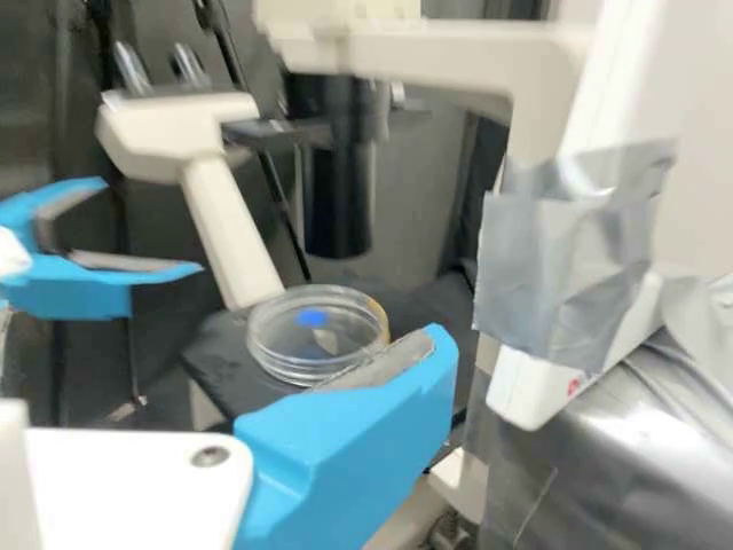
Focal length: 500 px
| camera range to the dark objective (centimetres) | 28 |
